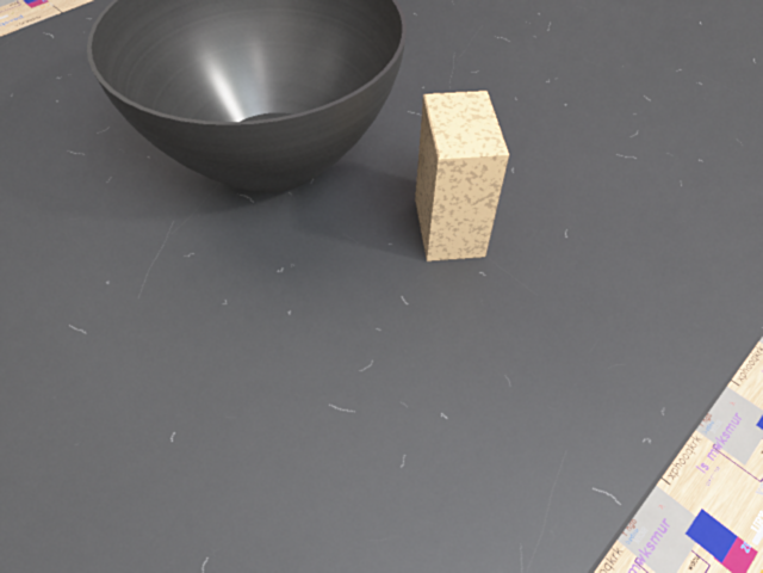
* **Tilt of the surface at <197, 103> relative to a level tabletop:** 52 deg
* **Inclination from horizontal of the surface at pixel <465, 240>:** 90 deg
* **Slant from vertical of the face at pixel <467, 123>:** 90 deg
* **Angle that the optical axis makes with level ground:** 53 deg
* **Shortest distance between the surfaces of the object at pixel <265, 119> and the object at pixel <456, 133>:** 0.6 inches
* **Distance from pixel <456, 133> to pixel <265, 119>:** 3.3 inches
